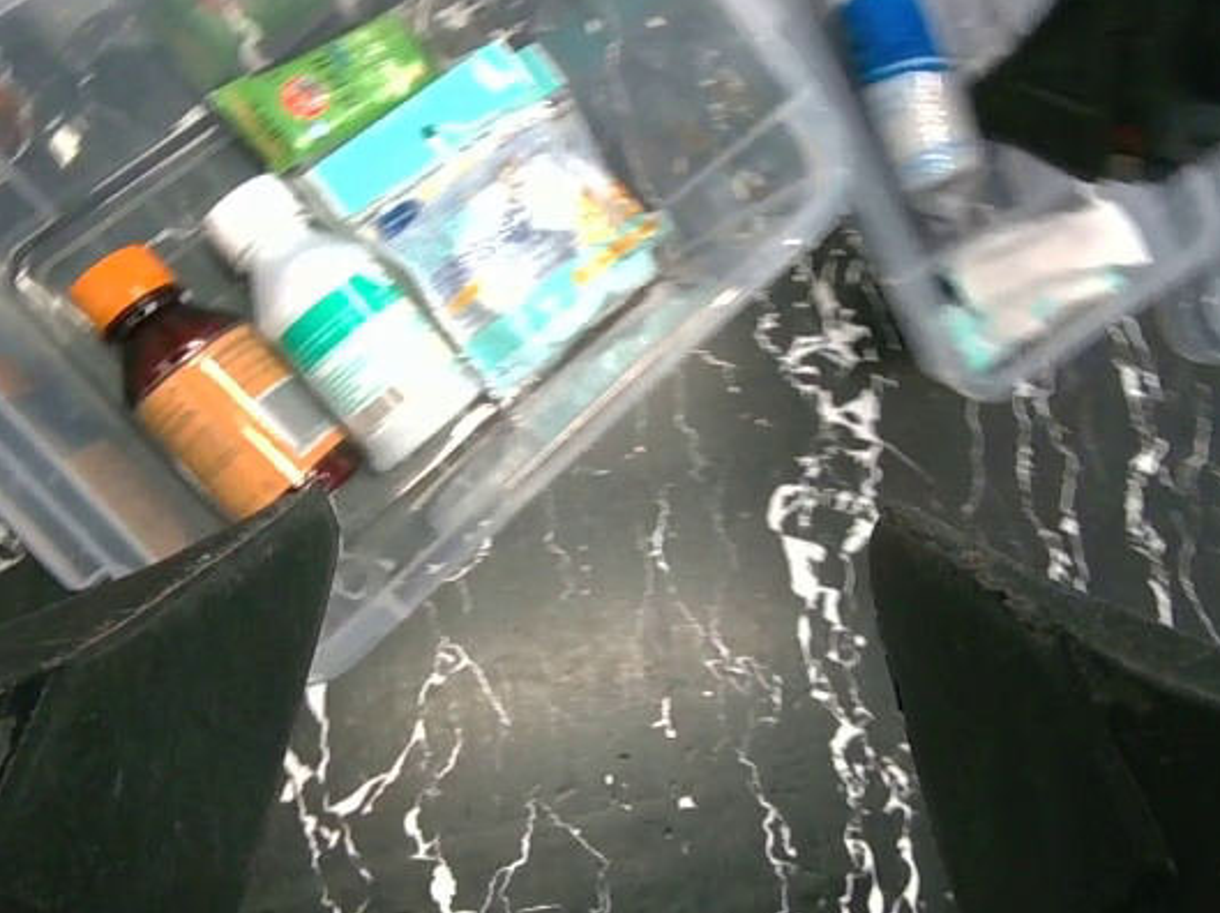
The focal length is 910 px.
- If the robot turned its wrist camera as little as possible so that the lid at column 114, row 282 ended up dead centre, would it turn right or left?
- left
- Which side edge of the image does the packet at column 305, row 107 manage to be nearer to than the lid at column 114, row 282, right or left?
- right
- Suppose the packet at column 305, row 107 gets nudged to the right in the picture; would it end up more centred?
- yes
